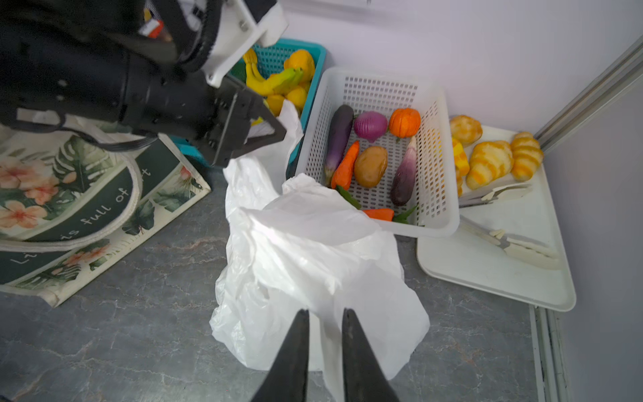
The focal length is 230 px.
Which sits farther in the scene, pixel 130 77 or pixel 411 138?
pixel 411 138

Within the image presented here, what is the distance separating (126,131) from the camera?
16.1 cm

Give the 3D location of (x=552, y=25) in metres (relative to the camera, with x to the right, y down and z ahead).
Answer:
(0.403, -0.276, 0.396)

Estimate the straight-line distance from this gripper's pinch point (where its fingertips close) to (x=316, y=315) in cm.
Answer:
0.5

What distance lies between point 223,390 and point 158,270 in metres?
0.220

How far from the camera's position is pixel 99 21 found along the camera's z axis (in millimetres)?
115

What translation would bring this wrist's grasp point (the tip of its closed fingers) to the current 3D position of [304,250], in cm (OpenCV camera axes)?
(-0.8, -2.4, 1.6)

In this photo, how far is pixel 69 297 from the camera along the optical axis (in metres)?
0.385

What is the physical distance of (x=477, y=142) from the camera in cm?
53.6

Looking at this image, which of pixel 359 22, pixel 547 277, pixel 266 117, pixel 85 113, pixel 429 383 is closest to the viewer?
pixel 85 113

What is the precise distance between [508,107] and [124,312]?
2.835 feet

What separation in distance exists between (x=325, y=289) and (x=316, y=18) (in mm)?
573

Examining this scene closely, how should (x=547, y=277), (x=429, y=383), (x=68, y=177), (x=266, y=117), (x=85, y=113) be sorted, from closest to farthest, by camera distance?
(x=85, y=113)
(x=266, y=117)
(x=68, y=177)
(x=429, y=383)
(x=547, y=277)

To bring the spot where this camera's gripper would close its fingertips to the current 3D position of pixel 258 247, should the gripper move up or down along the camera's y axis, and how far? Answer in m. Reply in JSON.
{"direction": "up", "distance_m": 0.024}

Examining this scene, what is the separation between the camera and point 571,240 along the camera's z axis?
0.425 meters

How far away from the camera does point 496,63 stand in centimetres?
46.6

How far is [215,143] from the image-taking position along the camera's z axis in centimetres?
18.9

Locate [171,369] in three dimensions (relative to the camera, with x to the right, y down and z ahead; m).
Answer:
(-0.230, 0.250, 0.341)

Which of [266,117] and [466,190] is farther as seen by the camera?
[466,190]

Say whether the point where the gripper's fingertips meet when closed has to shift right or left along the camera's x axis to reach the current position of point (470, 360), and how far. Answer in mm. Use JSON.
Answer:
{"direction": "right", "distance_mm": 231}

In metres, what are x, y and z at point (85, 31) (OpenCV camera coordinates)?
(-0.121, -0.077, 0.115)

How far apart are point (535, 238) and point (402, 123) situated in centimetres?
33.2

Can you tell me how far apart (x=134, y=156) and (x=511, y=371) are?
25.48 inches

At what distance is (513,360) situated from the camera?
1.157ft

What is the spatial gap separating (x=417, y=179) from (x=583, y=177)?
310 millimetres

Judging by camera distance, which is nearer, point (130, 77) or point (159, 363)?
point (130, 77)

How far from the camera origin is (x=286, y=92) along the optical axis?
21.21 inches
